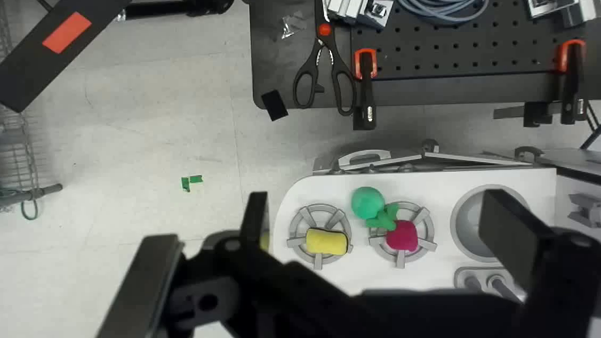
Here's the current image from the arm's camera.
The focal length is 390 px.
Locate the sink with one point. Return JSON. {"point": [463, 222]}
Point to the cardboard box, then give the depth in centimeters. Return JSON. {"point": null, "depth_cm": null}
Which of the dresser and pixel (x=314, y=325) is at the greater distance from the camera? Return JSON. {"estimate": null}
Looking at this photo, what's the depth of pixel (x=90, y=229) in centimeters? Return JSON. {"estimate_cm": 141.1}
